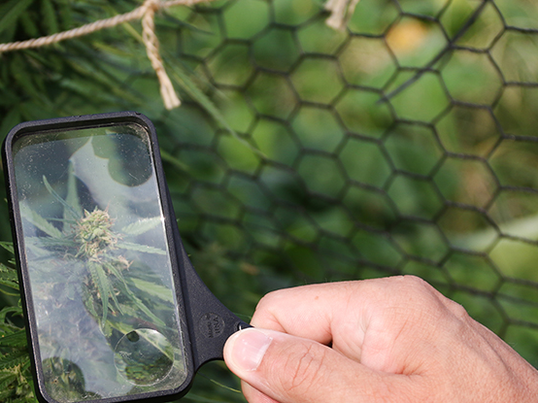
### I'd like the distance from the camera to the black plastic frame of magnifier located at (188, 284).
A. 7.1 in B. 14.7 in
B.

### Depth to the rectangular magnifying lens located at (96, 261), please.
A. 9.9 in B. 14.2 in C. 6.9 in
B.

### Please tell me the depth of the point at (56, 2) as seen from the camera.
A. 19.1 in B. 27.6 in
A.

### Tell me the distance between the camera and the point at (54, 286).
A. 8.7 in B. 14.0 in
B.

